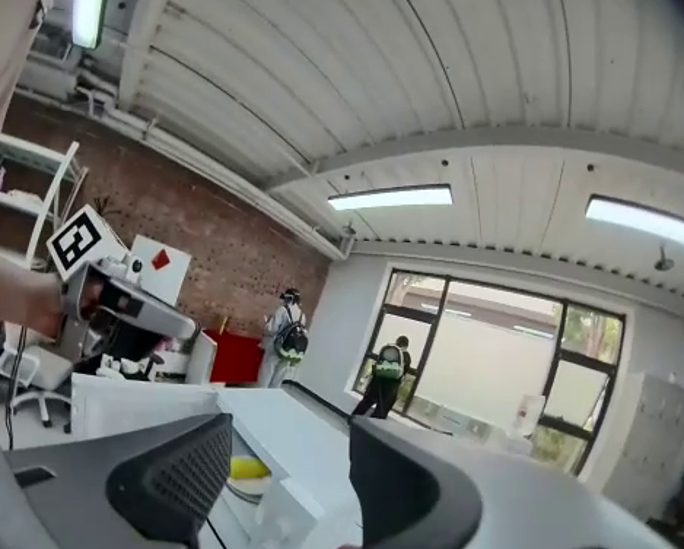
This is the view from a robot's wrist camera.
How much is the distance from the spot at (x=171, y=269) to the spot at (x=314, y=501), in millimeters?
Around 2075 millimeters, point to point.
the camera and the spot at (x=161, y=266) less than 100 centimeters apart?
No.
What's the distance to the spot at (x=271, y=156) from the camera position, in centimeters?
That's 243.2 centimeters.
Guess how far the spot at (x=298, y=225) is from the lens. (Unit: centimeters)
320.8 centimeters.
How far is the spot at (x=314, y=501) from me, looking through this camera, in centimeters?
The depth is 24.2 centimeters.
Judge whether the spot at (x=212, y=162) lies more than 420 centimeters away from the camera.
No.
